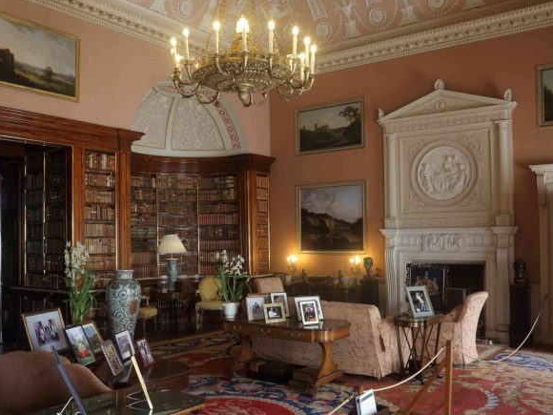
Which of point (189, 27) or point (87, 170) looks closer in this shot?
point (87, 170)

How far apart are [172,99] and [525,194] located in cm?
710

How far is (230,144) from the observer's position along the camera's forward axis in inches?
473

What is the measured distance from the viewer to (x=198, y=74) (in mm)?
5854

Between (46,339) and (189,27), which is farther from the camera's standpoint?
(189,27)

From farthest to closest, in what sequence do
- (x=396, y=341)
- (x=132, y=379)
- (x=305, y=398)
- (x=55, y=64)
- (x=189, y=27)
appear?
1. (x=189, y=27)
2. (x=55, y=64)
3. (x=396, y=341)
4. (x=305, y=398)
5. (x=132, y=379)

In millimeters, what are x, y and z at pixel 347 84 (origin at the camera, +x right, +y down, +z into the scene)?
(1426, -2479, 11235)

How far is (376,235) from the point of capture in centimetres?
1080

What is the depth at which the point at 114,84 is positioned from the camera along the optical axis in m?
9.03

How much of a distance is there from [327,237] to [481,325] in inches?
135

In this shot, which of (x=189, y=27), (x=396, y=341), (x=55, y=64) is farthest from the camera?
(x=189, y=27)

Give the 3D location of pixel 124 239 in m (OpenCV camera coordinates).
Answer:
(-2.52, 0.54, 8.92)

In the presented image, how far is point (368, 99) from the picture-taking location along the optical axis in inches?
432

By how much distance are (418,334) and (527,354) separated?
2.42 metres

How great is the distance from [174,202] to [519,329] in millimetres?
7135

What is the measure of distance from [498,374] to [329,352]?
2.31 metres

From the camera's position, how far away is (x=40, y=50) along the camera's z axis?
7972 mm

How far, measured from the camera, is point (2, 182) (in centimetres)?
942

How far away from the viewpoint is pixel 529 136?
9.30 metres

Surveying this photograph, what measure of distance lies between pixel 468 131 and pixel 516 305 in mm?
3086

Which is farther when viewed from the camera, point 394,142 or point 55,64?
point 394,142

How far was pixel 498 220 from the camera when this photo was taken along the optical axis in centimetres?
933

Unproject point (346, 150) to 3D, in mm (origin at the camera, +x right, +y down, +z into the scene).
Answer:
(1414, -1155, 11227)
